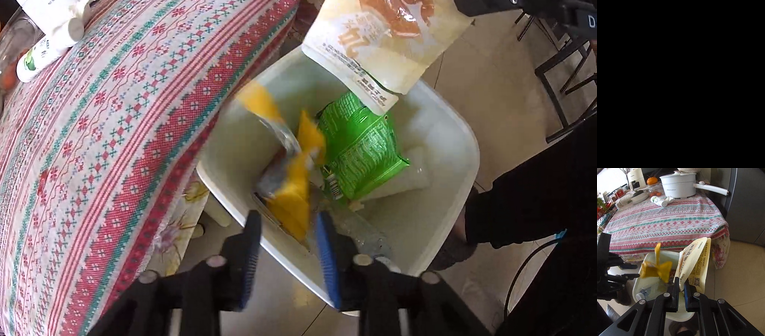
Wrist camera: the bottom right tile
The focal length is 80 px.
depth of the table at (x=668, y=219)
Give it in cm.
31.5cm
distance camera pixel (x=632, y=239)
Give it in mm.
285mm
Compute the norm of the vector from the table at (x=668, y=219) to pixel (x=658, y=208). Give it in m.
0.151m
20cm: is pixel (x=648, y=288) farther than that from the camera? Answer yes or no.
yes
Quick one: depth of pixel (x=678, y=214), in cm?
32.9cm
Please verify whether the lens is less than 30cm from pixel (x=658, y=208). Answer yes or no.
no
